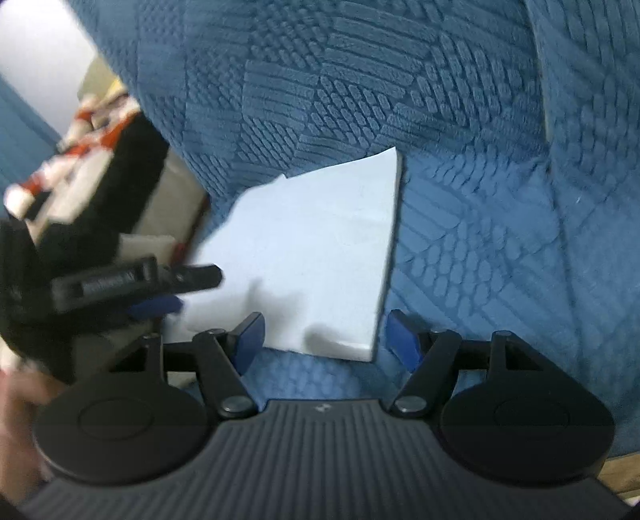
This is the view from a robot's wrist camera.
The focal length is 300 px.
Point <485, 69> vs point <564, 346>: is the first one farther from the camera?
yes
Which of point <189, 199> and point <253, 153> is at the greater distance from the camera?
point <189, 199>
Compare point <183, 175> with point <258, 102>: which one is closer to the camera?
That's point <258, 102>.
